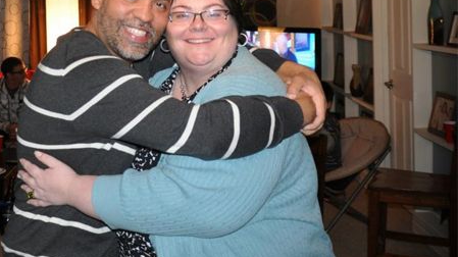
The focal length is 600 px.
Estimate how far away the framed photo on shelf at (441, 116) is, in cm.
435.9
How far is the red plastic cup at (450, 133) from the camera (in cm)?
405.9
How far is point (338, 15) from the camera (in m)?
6.885
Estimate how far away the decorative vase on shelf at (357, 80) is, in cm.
607.4
